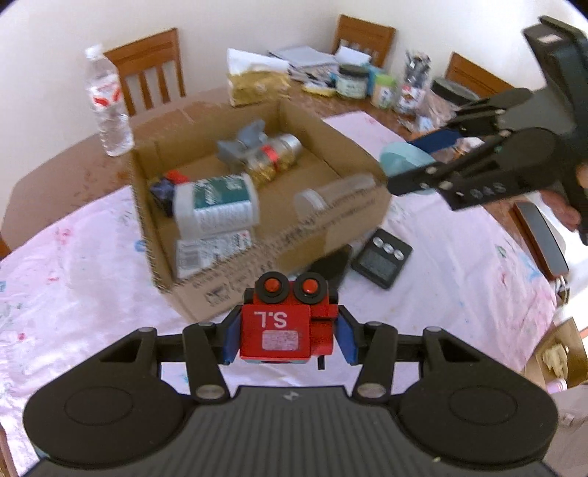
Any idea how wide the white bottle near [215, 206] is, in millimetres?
83 mm or so.
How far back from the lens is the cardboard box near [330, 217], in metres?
It's about 0.239 m away.
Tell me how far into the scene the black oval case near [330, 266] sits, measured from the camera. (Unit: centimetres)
It's about 27.8 cm away.
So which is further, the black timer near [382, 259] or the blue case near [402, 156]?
the black timer
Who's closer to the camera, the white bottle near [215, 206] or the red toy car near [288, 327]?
It looks like the red toy car is nearer.
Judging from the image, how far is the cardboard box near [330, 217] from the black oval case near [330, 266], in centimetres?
6.1 cm or so.
